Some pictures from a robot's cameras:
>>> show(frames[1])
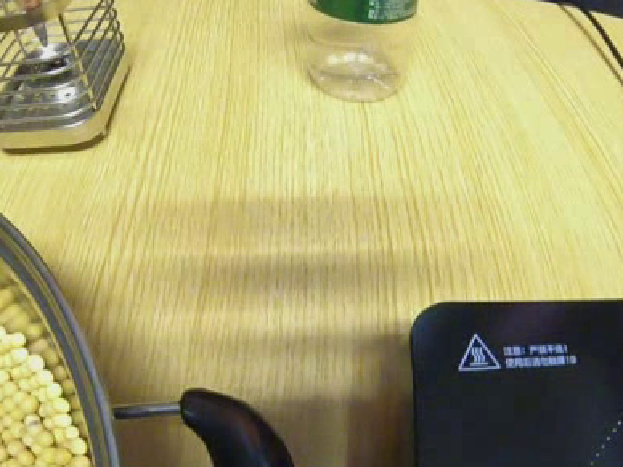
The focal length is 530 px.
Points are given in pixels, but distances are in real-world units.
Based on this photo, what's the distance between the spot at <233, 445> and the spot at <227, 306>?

10.1 centimetres.

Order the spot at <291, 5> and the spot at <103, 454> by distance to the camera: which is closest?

The spot at <103, 454>.

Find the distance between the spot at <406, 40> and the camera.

27.1 centimetres.

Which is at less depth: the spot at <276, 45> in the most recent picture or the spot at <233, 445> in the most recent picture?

The spot at <233, 445> in the most recent picture.

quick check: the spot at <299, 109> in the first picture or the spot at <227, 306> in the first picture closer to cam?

The spot at <227, 306> in the first picture.

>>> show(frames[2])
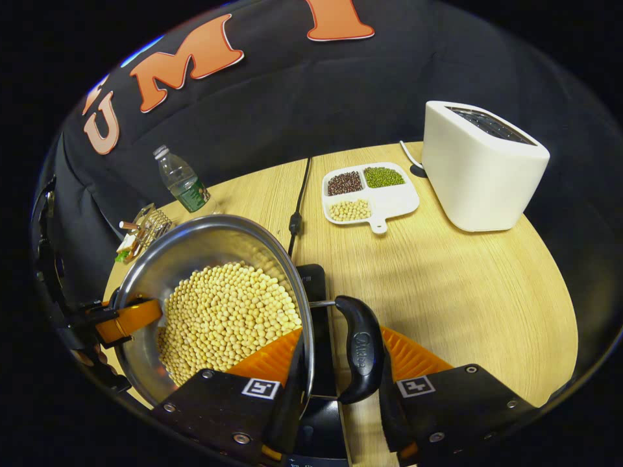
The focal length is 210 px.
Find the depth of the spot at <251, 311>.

18.7 centimetres.

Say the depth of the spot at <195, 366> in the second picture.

14.8 centimetres.

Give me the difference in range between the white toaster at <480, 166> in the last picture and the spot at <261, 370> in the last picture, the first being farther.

7.1 centimetres.

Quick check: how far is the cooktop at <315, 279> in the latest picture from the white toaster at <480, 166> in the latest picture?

22.7 centimetres.

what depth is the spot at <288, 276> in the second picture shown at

13.4 centimetres.

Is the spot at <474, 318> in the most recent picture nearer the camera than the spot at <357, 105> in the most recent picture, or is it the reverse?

The spot at <474, 318> in the most recent picture.

